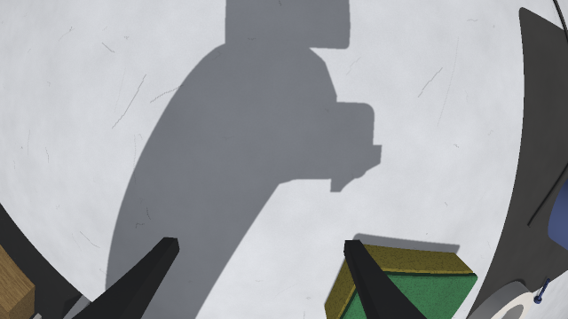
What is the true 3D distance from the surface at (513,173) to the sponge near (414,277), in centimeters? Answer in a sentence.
The real-world distance between the surface at (513,173) and the sponge near (414,277) is approximately 13.3 centimeters.
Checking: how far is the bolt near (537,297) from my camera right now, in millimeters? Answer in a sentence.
Measured from the camera, the bolt near (537,297) is 203 millimeters away.
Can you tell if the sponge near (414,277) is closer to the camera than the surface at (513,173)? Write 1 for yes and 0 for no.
1
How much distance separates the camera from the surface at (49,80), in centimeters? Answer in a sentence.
The surface at (49,80) appears at a camera distance of 13.1 centimeters.
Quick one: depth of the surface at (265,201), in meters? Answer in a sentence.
Measured from the camera, the surface at (265,201) is 0.156 meters away.
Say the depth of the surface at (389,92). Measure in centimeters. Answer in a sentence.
The surface at (389,92) is at a depth of 14.1 centimeters.
